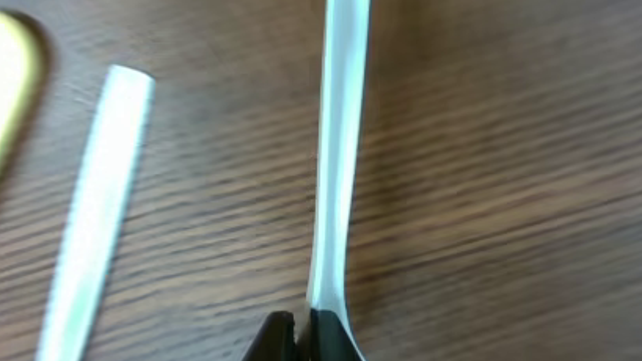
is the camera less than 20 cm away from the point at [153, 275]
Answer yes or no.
yes
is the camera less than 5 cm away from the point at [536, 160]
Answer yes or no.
no
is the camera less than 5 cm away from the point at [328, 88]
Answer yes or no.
no
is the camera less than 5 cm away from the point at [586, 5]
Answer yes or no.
no
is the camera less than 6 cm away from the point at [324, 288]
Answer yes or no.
no
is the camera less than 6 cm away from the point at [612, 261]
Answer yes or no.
no
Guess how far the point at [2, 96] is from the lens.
about 11.5 cm
